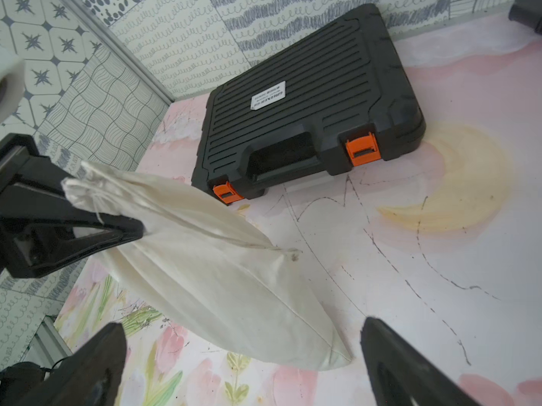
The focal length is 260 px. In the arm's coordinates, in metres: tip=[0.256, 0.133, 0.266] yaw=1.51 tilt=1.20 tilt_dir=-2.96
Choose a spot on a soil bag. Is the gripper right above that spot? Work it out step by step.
Soil bag: pixel (215, 282)
Where the gripper would land: (372, 383)
Error right in the image ≈ -0.066 m
Error up in the image ≈ 0.051 m
Image right, in the arm's axes = (cos(yaw), sin(yaw)) = (cos(1.51), sin(1.51)) = (0.061, 0.998)
Image up, in the arm's axes = (-sin(yaw), cos(yaw)) = (-0.998, 0.061)
Move = error right · image right + error up · image up = -0.066 · (0.061, 0.998) + 0.051 · (-0.998, 0.061) = (-0.055, -0.063) m
Target = tip + move = (0.256, 0.133) + (-0.055, -0.063) = (0.201, 0.070) m
Distance to move = √((-0.055)² + (-0.063)²) = 0.084 m
Lined up (within 0.02 m)? 0.084 ≥ 0.02, so no
